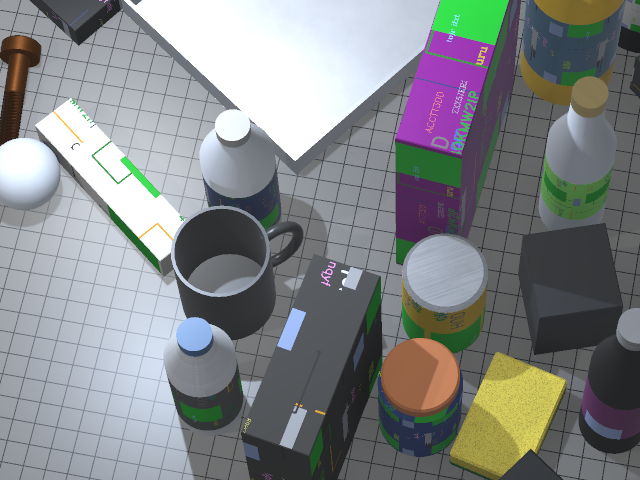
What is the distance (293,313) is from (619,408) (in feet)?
0.94

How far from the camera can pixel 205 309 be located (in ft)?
6.54

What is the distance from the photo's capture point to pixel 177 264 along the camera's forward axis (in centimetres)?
200.6

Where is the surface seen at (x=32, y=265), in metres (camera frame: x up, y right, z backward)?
(-0.023, -0.264, -2.091)

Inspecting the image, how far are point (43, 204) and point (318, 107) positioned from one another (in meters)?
0.27

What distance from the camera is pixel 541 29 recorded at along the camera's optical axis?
2032 mm

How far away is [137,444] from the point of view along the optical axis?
6.620 feet

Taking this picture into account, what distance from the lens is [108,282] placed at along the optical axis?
81.94 inches

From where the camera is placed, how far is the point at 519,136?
83.73 inches

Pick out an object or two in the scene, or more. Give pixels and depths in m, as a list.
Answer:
- can (444, 291): 1.948 m
- bolt (16, 81): 2.135 m

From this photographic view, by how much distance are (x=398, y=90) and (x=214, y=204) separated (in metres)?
0.24

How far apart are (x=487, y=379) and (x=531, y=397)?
42mm

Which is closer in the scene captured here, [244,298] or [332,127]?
[244,298]

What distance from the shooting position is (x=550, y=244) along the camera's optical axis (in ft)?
6.51

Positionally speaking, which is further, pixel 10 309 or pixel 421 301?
pixel 10 309

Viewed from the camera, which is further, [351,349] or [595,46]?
[595,46]

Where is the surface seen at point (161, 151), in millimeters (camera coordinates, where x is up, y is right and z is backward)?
(83, -148, -2133)

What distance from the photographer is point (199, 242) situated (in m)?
2.04
